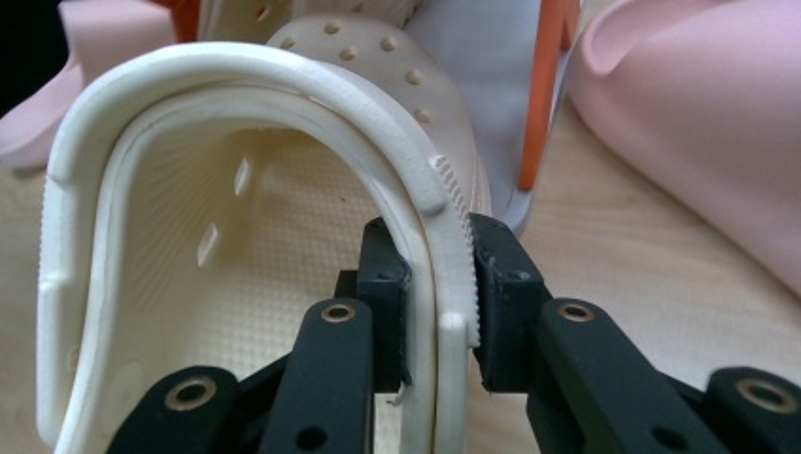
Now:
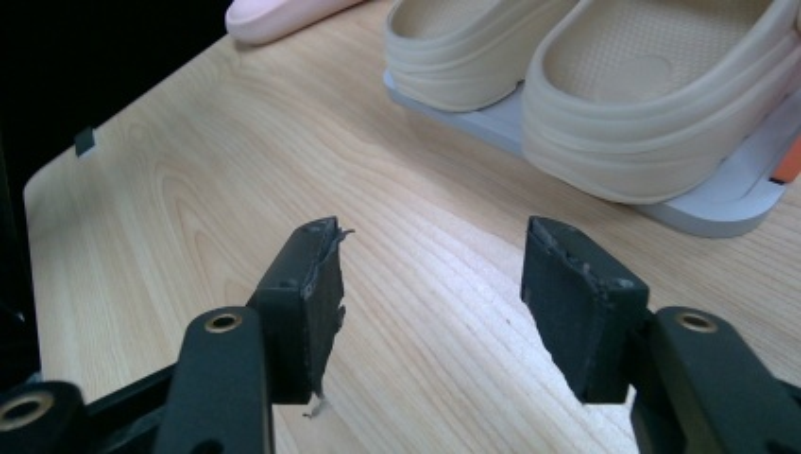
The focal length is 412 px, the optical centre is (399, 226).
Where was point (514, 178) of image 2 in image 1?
hidden
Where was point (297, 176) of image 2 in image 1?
hidden
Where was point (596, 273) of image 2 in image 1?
on the gripper
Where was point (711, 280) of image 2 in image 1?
hidden
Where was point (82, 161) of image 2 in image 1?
out of view
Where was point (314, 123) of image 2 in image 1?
hidden
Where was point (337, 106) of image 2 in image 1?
hidden
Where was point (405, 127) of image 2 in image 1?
hidden
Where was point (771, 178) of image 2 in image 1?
[520, 189]
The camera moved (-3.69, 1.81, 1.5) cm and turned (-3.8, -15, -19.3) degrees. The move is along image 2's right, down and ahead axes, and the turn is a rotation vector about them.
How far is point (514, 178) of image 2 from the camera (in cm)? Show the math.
In image 1: hidden, so can't triangulate
Estimated depth ≈ 22.7 cm
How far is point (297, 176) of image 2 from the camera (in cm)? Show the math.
In image 1: hidden, so can't triangulate
Estimated depth ≈ 28.7 cm
